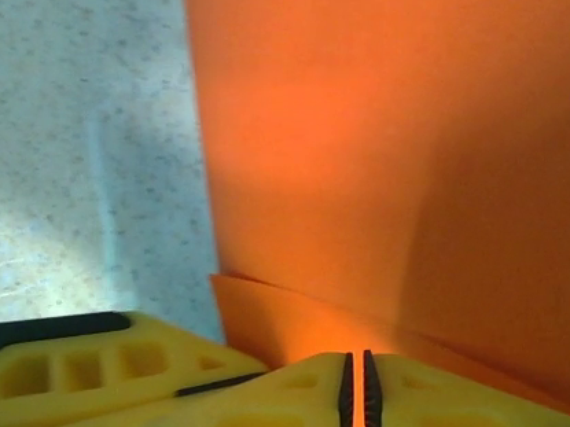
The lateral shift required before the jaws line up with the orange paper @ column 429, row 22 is 0.4 in right.
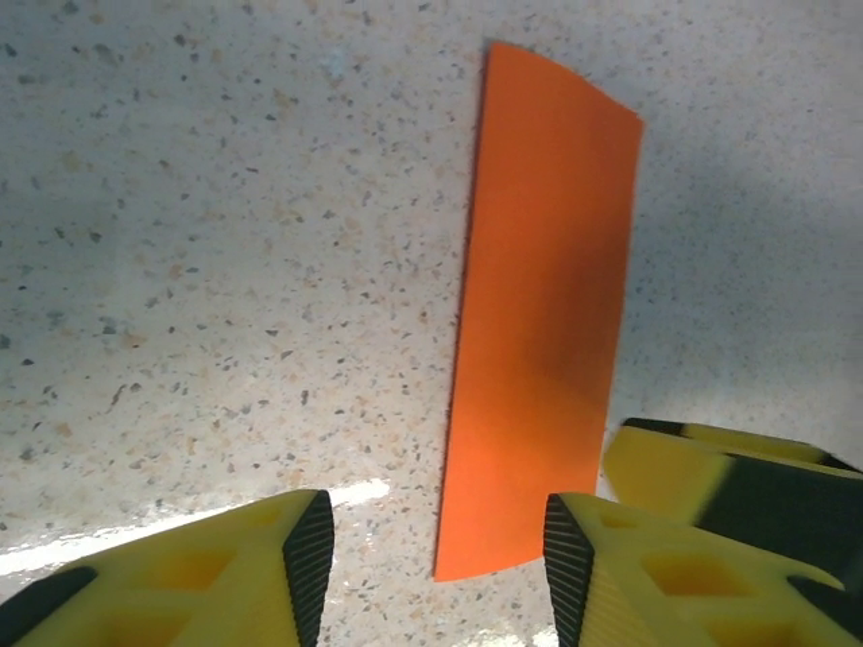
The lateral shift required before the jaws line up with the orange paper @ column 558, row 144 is 1.8 in right.
